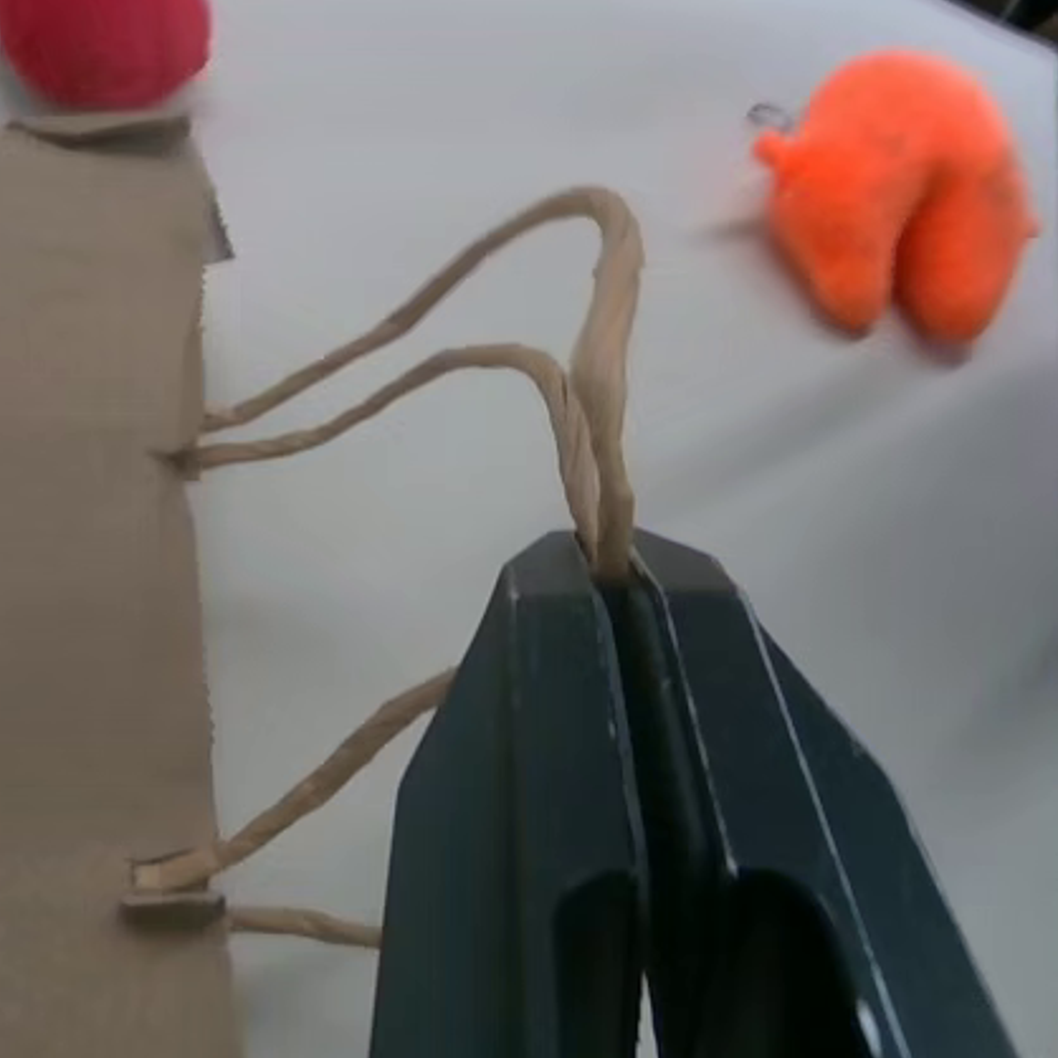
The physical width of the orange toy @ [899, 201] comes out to 8.7 cm.
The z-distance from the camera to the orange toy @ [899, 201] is 33.8 cm.
